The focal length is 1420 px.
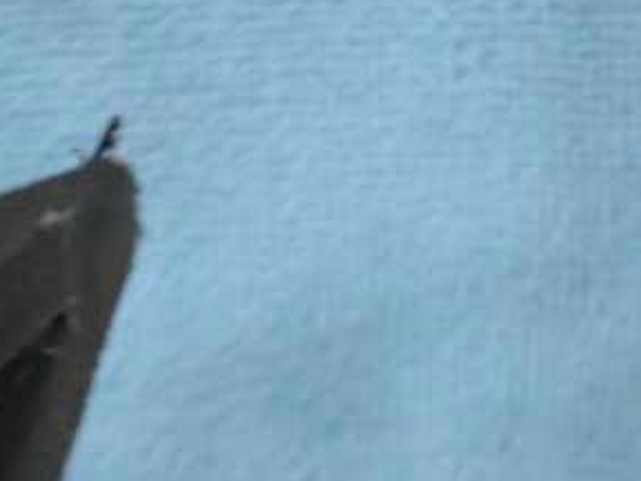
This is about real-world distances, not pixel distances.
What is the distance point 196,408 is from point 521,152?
54 mm

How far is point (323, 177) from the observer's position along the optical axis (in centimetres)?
17.6

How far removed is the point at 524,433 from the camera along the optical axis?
0.182 meters

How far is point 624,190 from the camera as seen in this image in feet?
0.568

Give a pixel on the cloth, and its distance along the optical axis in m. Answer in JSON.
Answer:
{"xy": [388, 177], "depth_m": 0.175}

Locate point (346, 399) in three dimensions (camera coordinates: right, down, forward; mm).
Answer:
(3, 20, 184)

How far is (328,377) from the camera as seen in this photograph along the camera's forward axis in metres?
0.183

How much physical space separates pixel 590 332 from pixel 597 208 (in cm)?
1.6

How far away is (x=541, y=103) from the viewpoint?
17.1 cm

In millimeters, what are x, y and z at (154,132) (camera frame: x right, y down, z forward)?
(-20, -13, 177)

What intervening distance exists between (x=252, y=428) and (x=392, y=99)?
47mm

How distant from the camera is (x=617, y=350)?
17.8 centimetres

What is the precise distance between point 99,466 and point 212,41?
0.059 metres

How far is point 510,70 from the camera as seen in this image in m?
0.170

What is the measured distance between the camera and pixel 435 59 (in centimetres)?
17.0
